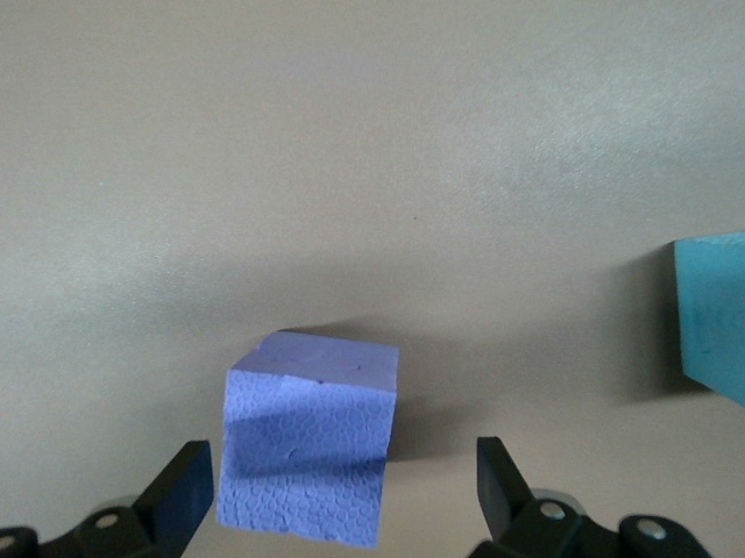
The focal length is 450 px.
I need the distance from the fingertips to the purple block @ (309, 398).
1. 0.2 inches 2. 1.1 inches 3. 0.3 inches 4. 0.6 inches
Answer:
2. 1.1 inches
